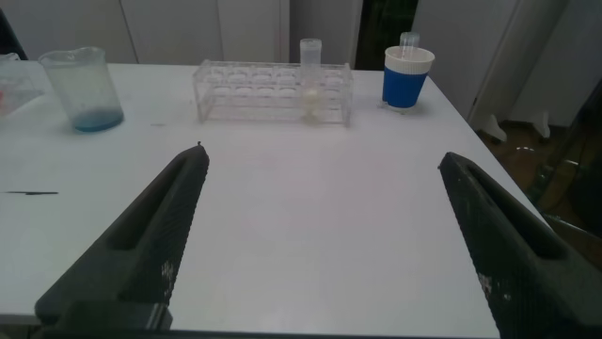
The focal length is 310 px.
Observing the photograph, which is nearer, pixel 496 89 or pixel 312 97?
pixel 312 97

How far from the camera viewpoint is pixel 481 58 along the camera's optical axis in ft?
4.733

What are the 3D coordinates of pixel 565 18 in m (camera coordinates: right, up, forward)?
(1.320, 0.760, 1.493)

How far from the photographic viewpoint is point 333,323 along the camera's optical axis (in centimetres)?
25.0

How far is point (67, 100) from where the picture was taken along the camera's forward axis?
0.424m

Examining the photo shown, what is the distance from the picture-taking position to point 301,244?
309mm

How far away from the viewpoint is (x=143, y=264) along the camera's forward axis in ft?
0.250

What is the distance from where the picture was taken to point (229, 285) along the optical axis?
273mm

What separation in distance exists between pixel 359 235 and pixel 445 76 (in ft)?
4.904

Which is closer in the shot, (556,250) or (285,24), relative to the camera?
(556,250)

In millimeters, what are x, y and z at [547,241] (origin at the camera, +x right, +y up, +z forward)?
(63, -17, 76)

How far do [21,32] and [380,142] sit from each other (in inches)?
61.24

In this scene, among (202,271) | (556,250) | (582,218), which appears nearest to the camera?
(556,250)

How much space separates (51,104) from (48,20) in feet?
3.424

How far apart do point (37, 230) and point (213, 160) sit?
200 mm

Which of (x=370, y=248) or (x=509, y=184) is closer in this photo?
(x=370, y=248)

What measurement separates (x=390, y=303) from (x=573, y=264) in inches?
8.45

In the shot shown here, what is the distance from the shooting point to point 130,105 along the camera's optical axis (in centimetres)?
52.4

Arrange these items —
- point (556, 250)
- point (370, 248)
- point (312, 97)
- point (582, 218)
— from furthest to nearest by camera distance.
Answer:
point (582, 218)
point (312, 97)
point (370, 248)
point (556, 250)

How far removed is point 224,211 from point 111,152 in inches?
8.14

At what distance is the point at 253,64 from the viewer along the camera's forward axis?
1.676ft

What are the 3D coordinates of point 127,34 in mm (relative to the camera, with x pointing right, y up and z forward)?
(-747, 601, 1318)

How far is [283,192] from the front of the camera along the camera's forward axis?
0.365 metres
